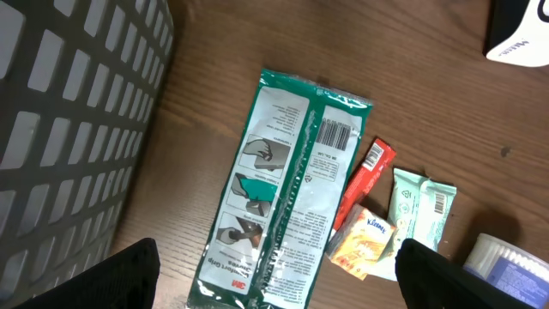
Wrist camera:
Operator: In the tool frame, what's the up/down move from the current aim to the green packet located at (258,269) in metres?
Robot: Down 0.186 m.
